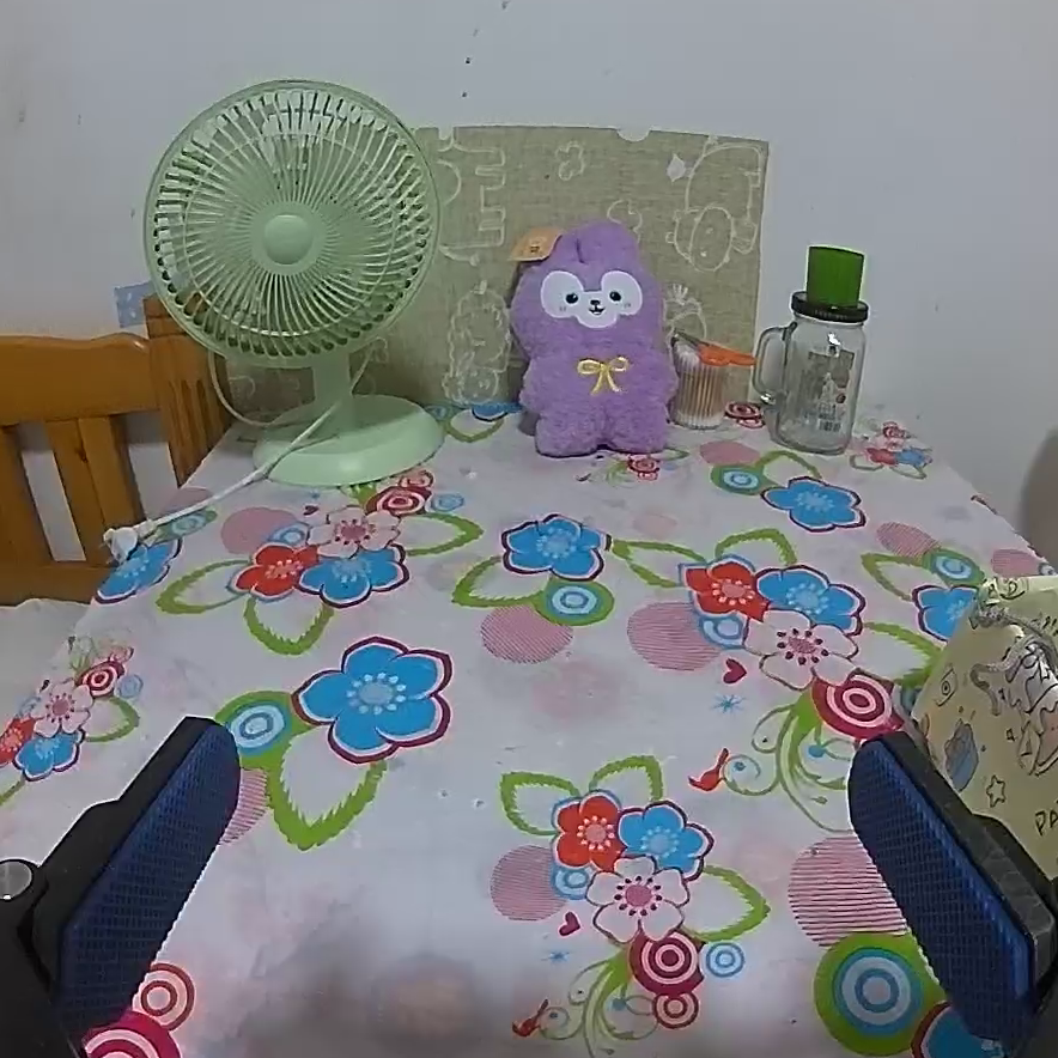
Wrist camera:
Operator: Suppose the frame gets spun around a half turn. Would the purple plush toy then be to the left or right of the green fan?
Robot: left
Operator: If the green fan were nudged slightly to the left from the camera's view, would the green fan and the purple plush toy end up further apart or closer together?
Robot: further apart
